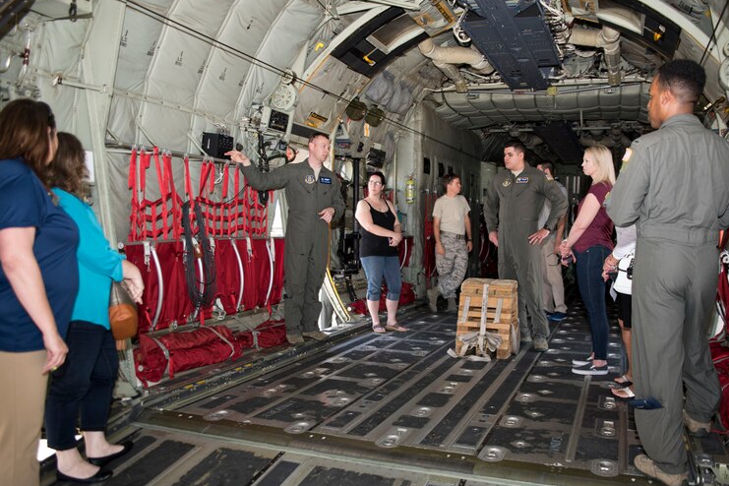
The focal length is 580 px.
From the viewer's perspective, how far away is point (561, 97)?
10.2 meters

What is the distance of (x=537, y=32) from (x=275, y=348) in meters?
5.02

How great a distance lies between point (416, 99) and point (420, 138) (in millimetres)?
702

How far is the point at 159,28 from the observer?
5.11 metres

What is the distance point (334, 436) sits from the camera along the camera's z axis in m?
3.75

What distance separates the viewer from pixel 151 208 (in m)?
5.42

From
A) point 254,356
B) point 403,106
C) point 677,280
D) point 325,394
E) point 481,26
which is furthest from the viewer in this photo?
point 403,106

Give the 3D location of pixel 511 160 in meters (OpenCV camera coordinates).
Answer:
(1.67, -0.94, 6.55)

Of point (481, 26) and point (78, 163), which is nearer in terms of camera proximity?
point (78, 163)

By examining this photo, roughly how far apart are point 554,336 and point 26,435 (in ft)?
20.2

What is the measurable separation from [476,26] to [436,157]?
447 cm

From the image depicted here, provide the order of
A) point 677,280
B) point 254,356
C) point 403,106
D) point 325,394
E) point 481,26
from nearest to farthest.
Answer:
point 677,280 < point 325,394 < point 254,356 < point 481,26 < point 403,106

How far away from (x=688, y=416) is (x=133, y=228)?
4.57m

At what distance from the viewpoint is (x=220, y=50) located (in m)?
5.87

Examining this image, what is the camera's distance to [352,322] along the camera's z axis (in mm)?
7761

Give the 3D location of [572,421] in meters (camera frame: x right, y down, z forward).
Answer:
(1.46, 1.26, 4.06)

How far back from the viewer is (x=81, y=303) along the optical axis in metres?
3.16

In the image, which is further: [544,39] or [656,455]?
[544,39]

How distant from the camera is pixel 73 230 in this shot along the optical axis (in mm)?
2725

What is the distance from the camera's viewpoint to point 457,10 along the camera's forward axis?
22.9ft

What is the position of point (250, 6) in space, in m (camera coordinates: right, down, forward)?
(-1.16, -2.41, 5.87)

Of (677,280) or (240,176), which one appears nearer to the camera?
(677,280)

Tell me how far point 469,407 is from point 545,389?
35.1 inches
